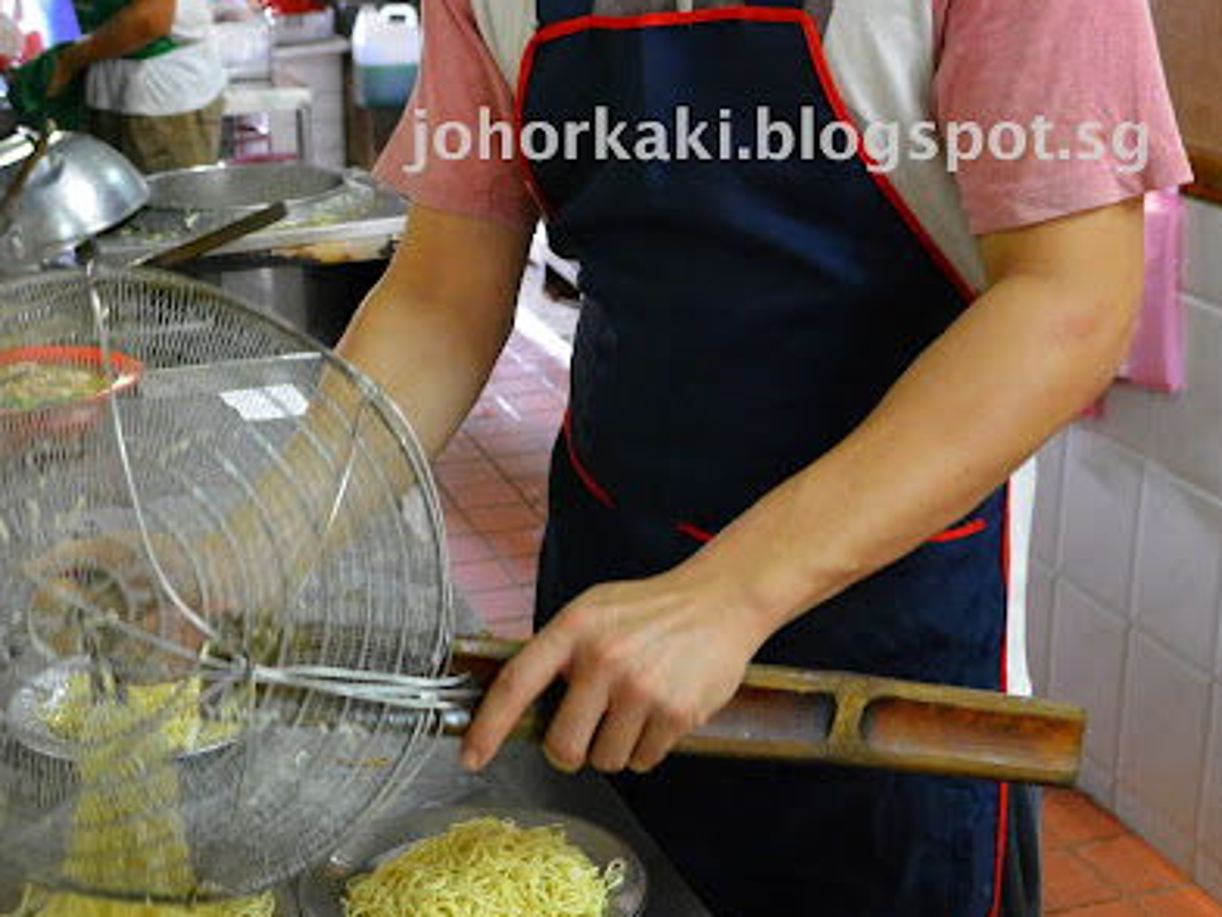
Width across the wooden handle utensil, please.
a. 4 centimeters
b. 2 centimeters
a. 4 centimeters

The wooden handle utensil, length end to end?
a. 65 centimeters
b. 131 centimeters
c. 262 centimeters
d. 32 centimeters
d. 32 centimeters

